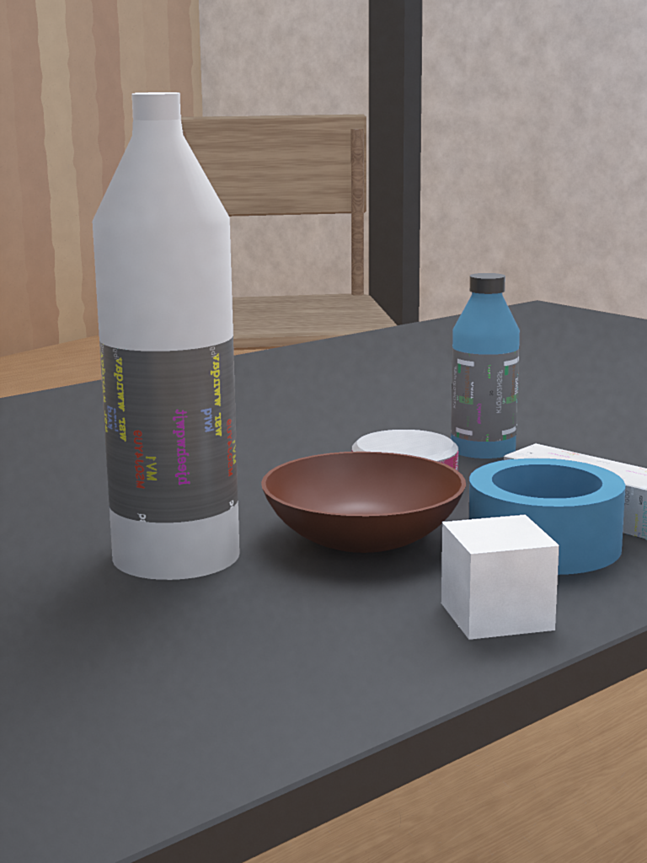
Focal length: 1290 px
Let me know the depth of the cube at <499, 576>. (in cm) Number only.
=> 75.4
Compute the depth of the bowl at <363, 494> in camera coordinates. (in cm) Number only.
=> 97.3
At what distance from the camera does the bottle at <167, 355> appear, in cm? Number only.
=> 81.1
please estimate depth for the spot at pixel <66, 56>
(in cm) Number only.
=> 440.0
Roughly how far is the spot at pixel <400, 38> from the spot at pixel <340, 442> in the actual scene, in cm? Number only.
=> 259.8
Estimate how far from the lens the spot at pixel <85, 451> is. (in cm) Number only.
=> 113.7
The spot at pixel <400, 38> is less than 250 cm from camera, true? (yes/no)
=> no
